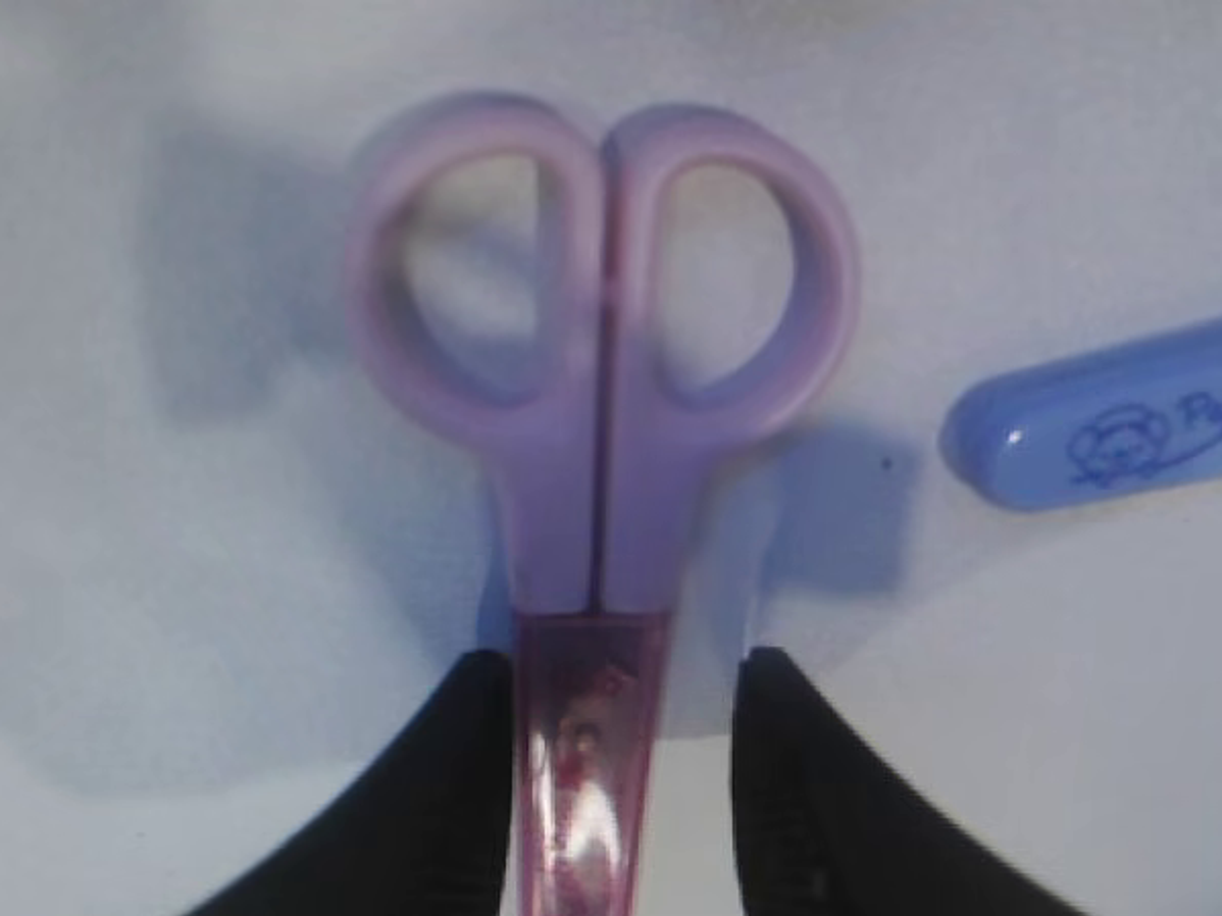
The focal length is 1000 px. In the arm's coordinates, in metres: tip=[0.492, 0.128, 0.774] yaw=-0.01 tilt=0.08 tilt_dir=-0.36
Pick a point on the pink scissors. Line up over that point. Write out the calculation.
Pink scissors: at (602, 431)
Spot straight below the gripper: (625, 724)
Gap right in the image ≈ -0.002 m
Gap up in the image ≈ 0.039 m
Image right, in the arm's axes = (cos(yaw), sin(yaw)) = (cos(-0.01), sin(-0.01)) = (1.000, -0.010)
Image up, in the arm's axes = (-sin(yaw), cos(yaw)) = (0.010, 1.000)
Move = gap right × image right + gap up × image up = -0.002 × (1.000, -0.010) + 0.039 × (0.010, 1.000) = (-0.002, 0.039) m
New position = tip + move = (0.492, 0.128) + (-0.002, 0.039) = (0.490, 0.167) m
Distance to move = √((-0.002)² + 0.039²) = 0.039 m
Lined up before moving (within 0.02 m)? 0.039 ≥ 0.02, so no
